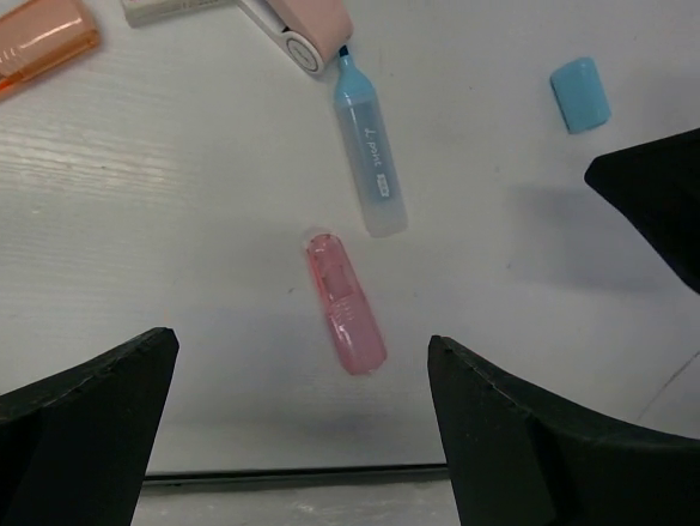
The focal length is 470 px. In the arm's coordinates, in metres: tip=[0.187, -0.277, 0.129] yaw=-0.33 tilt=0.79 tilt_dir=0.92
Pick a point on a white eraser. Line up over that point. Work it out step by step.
White eraser: at (134, 17)
Going straight down, the gripper lands at: (242, 292)
Gap right in the image ~ -0.050 m
Gap up in the image ~ 0.135 m
Image right, in the arm's axes = (cos(yaw), sin(yaw)) = (cos(-0.33), sin(-0.33)) = (0.946, -0.324)
Image up, in the arm's axes = (-sin(yaw), cos(yaw)) = (0.324, 0.946)
Move = gap right * image right + gap up * image up = -0.050 * (0.946, -0.324) + 0.135 * (0.324, 0.946) = (-0.004, 0.144) m
Goal = tip + move = (0.187, -0.277) + (-0.004, 0.144) = (0.183, -0.133) m
Distance to move = sqrt((-0.004)**2 + 0.144**2) = 0.144 m
Lined up before the move (within 0.02 m)? 0.144 >= 0.02, so no
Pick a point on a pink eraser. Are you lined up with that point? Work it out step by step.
Pink eraser: at (355, 332)
Going straight down, the gripper lands at: (242, 292)
Gap right in the image ~ 0.063 m
Gap up in the image ~ -0.024 m
Image right, in the arm's axes = (cos(yaw), sin(yaw)) = (cos(-0.33), sin(-0.33)) = (0.946, -0.324)
Image up, in the arm's axes = (-sin(yaw), cos(yaw)) = (0.324, 0.946)
Move = gap right * image right + gap up * image up = 0.063 * (0.946, -0.324) + (-0.024) * (0.324, 0.946) = (0.052, -0.043) m
Goal = tip + move = (0.187, -0.277) + (0.052, -0.043) = (0.239, -0.320) m
Distance to move = sqrt(0.052**2 + (-0.043)**2) = 0.067 m
Lined up (within 0.02 m)? 0.067 >= 0.02, so no
